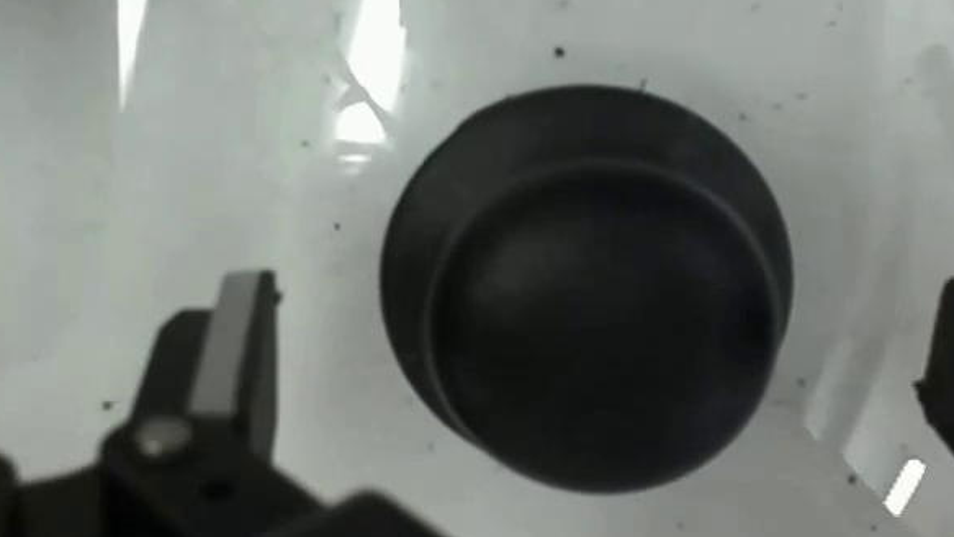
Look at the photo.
Query: How wide does the hand have to open to take the round black knob located at 586,266? Round it. Answer in a sentence.
Result: The estimated width of the round black knob located at 586,266 is 7 centimeters.
Query: Checking: how far is the round black knob located at 586,266 from my camera right now? Round it. Answer in a sentence.
Result: The round black knob located at 586,266 sits 18 centimeters from the camera.
